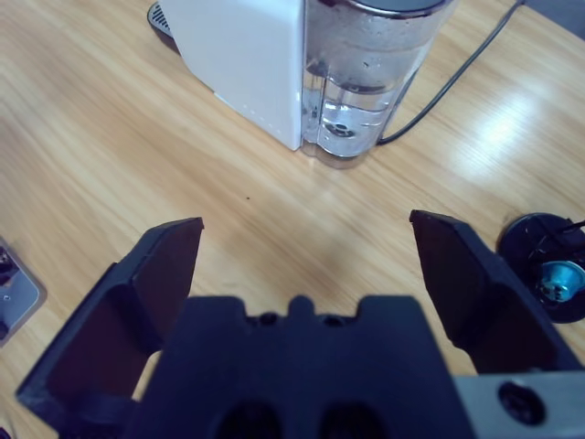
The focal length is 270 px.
Where along the depth axis is the spot at pixel (29,40), counting from the camera? Reply in plain English.
Answer:
Maybe 34.8 centimeters.
Where along the depth axis is the small teal-blue capsule located at (559,279), counting from the camera? Reply in plain English.
Answer:
Maybe 23.1 centimeters.
Where along the depth axis is the spot at pixel (561,100), counting from the camera? Reply in plain English.
Answer:
Maybe 33.2 centimeters.
Where along the depth axis is the spot at pixel (40,45), counting from the camera? Reply in plain English.
Answer:
Maybe 34.5 centimeters.
Where along the depth axis is the spot at pixel (422,366), counting from the camera? Reply in plain English.
Answer:
Maybe 4.6 centimeters.
